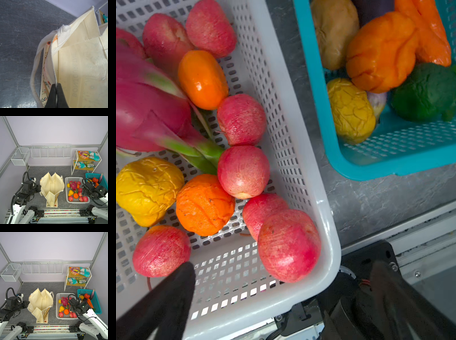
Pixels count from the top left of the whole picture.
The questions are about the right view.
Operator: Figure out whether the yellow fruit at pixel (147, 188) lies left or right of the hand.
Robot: Left.
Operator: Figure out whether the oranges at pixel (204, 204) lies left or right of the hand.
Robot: Left.
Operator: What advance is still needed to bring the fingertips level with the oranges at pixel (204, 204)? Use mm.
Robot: Around 113 millimeters.
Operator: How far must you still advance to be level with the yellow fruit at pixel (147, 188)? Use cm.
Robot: Around 11.4 centimeters.
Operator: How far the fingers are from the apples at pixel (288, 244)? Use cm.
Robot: Around 6.7 centimeters.
